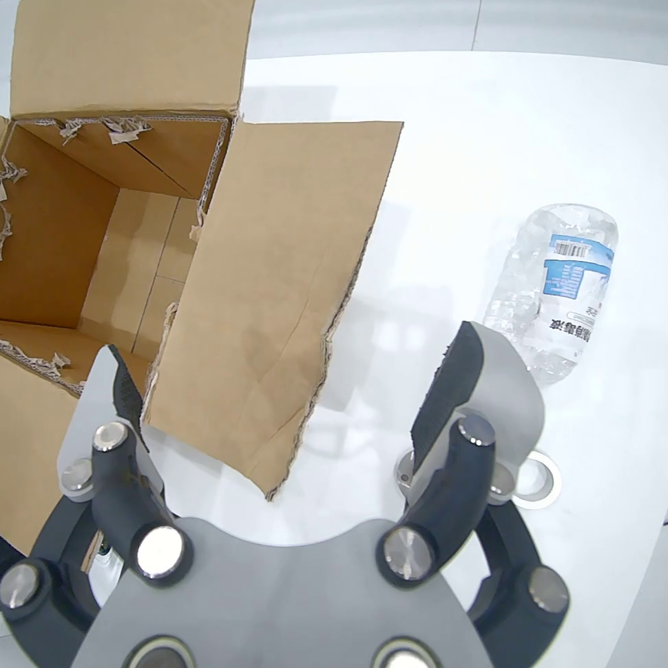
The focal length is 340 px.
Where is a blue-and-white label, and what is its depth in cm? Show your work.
Pixel: (578, 264)
Edges: (555, 352), (584, 238)
Size in pixels = √((584 − 555)² + (352 − 238)²) = 118 px
True size ≈ 8.7 cm
Distance from the camera = focal length × true size ÷ size in pixels = 340 × 8.7 ÷ 118 = 25.1 cm
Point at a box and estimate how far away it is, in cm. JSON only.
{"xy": [165, 228], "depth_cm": 45.5}
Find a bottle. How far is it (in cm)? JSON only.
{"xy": [551, 287], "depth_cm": 24.5}
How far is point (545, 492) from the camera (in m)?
0.274
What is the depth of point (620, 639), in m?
0.239
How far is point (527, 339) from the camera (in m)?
0.260
